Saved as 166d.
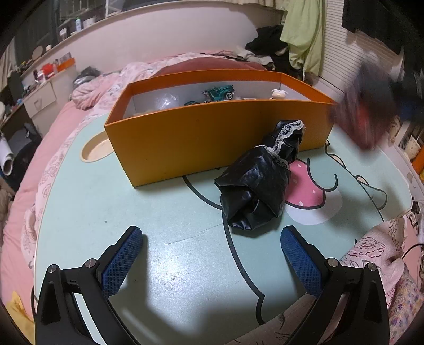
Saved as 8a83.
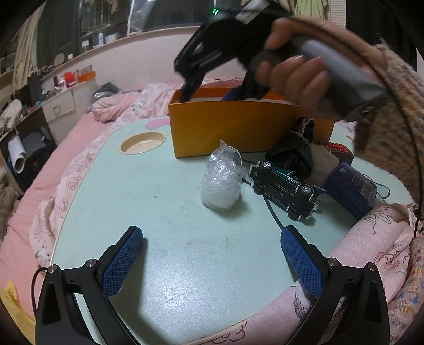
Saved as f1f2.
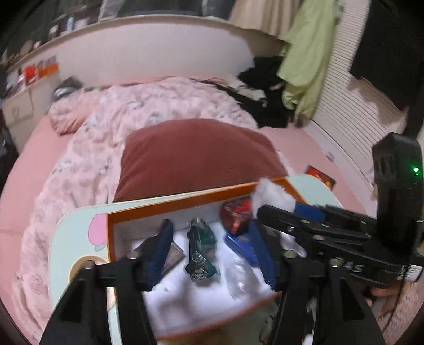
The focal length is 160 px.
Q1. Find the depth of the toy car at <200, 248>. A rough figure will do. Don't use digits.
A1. Seventeen centimetres

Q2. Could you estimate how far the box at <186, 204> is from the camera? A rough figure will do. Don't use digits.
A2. Eighteen centimetres

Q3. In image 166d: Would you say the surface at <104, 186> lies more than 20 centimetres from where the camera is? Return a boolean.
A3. False

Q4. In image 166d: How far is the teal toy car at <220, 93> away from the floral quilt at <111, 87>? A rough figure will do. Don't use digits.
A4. Sixty-six centimetres

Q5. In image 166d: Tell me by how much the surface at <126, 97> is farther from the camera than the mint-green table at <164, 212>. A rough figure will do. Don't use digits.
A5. Three centimetres

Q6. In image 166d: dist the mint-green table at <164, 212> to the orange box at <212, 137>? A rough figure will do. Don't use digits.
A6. Seven centimetres

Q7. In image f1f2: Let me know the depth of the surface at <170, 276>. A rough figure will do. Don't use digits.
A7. Sixteen centimetres

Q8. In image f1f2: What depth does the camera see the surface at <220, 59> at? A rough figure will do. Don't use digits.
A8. One hundred three centimetres

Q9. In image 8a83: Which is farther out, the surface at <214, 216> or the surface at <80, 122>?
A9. The surface at <80, 122>

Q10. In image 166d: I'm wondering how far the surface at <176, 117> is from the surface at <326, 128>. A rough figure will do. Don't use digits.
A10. Seventeen centimetres

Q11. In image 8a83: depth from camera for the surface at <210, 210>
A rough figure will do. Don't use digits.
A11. Thirteen centimetres

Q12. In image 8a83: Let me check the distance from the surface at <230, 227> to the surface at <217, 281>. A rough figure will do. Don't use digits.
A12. Four centimetres

